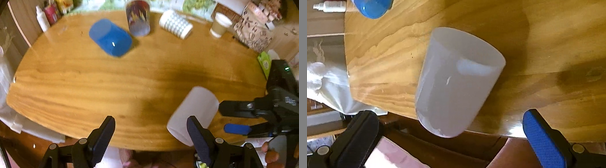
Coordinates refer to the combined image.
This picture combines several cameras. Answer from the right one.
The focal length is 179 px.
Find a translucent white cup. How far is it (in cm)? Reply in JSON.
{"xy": [457, 78], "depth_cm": 12.7}
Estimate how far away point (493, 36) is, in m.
0.160
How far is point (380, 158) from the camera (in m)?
1.128
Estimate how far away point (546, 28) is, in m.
0.124
